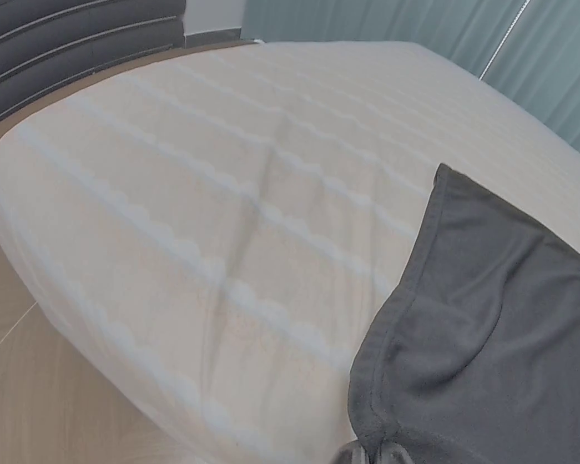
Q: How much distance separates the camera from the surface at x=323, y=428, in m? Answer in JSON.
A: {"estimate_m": 0.146}
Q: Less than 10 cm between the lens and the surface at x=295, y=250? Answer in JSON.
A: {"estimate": false}
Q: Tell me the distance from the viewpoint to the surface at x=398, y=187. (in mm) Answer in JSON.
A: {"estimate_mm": 314}
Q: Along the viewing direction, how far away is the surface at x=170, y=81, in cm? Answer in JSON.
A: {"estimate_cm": 41.5}
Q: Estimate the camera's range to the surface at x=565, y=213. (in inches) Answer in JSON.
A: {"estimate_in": 15.5}
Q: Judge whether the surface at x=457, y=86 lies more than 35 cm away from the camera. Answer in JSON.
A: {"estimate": true}
